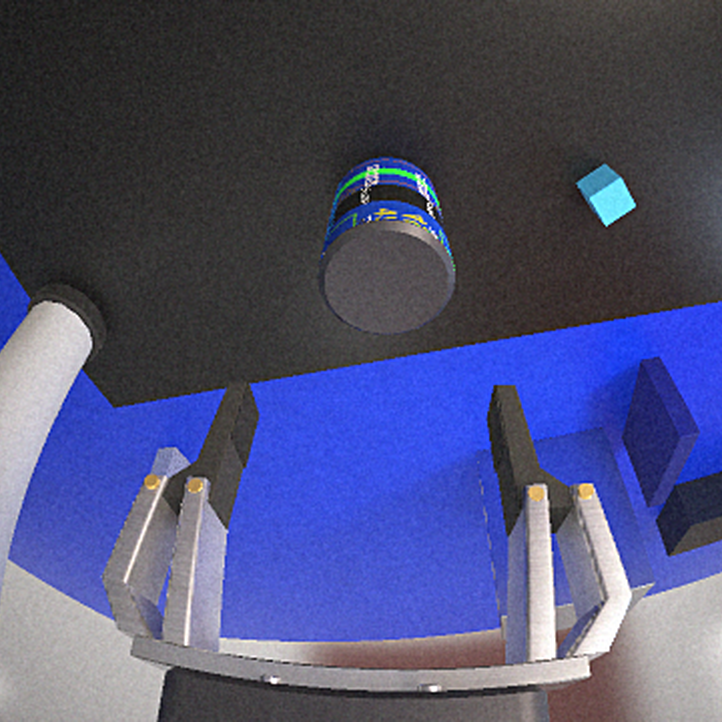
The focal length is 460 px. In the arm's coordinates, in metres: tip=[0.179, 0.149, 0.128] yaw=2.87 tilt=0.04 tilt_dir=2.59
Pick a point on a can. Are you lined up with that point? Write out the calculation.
Can: at (386, 249)
Going straight down, the gripper lands at: (373, 259)
Gap right in the image: about 0.007 m
Gap up in the image: about 0.006 m
Image right, in the arm's axes = (cos(yaw), sin(yaw)) = (cos(2.87), sin(2.87)) = (-0.963, 0.268)
Image up, in the arm's axes = (-sin(yaw), cos(yaw)) = (-0.268, -0.963)
Move = gap right * image right + gap up * image up = 0.007 * (-0.963, 0.268) + 0.006 * (-0.268, -0.963) = (-0.008, -0.004) m
Target = tip + move = (0.179, 0.149) + (-0.008, -0.004) = (0.171, 0.145) m
Distance to move = sqrt((-0.008)^2 + (-0.004)^2) = 0.009 m
Lined up (within 0.02 m)? 0.009 < 0.02, so yes
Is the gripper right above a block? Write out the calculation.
Block: at (606, 193)
Going straight down, the gripper lands at: (373, 259)
Gap right in the image: about 0.162 m
Gap up in the image: about 0.010 m
Image right, in the arm's axes = (cos(yaw), sin(yaw)) = (cos(2.87), sin(2.87)) = (-0.963, 0.268)
Image up, in the arm's axes = (-sin(yaw), cos(yaw)) = (-0.268, -0.963)
Move = gap right * image right + gap up * image up = 0.162 * (-0.963, 0.268) + 0.010 * (-0.268, -0.963) = (-0.159, 0.034) m
Target = tip + move = (0.179, 0.149) + (-0.159, 0.034) = (0.020, 0.183) m
Distance to move = sqrt((-0.159)^2 + 0.034^2) = 0.163 m
Lined up (within 0.02 m)? 0.163 >= 0.02, so no
